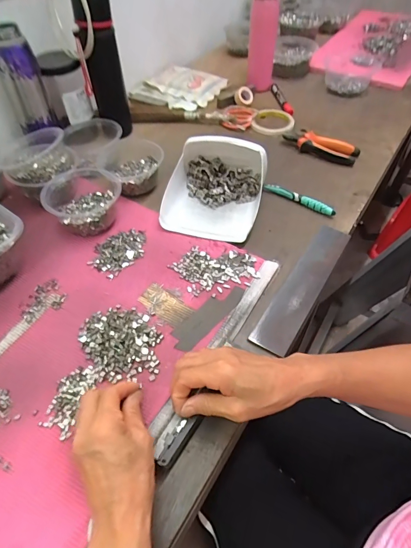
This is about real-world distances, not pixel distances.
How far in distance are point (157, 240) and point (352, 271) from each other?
3.577 ft

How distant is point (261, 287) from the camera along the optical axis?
1.596 feet

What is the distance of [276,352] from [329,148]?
0.459 meters

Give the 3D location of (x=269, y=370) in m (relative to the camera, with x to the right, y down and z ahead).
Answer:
(0.060, 0.091, 0.333)

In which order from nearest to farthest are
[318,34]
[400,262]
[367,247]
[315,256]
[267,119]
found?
[315,256], [267,119], [400,262], [318,34], [367,247]

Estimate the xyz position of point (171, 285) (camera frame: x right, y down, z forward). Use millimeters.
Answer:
(-47, 15, 491)

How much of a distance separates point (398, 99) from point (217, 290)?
74.1 cm

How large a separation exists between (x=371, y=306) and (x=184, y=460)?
88.6cm

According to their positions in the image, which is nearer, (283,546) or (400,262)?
(283,546)

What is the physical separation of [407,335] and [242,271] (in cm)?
34.5

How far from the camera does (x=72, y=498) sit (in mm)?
333

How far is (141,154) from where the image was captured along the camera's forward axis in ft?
2.135

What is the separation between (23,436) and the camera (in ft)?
1.209

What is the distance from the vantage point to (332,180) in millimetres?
647

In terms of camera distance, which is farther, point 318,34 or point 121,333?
point 318,34

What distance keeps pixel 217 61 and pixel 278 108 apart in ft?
1.310

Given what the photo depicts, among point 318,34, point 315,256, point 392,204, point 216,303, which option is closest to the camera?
point 216,303

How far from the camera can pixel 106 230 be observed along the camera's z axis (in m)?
0.554

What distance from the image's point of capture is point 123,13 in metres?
1.125

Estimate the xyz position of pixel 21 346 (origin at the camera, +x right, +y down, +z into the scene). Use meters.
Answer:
(-0.227, 0.090, 0.434)

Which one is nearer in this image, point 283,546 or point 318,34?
point 283,546

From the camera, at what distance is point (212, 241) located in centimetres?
54.3

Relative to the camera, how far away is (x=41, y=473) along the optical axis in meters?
0.347
